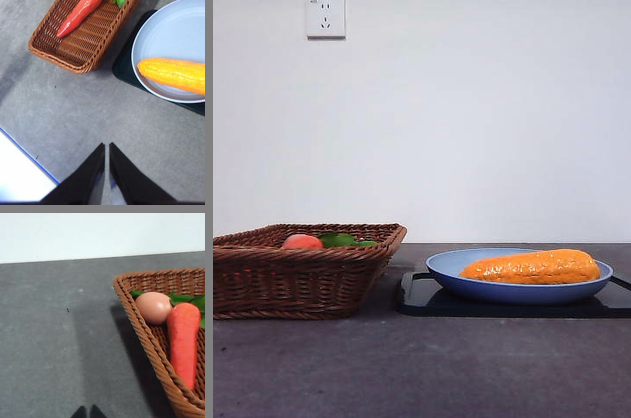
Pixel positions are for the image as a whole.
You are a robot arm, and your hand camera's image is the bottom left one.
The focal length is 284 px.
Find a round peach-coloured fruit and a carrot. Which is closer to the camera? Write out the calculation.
Round peach-coloured fruit: pixel (154, 308), depth ~ 37.5 cm
Carrot: pixel (184, 341), depth ~ 30.8 cm
Compare the depths: 30.8 < 37.5
Closer: carrot
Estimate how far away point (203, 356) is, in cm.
33.3
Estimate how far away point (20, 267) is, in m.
0.680
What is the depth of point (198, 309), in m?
0.349
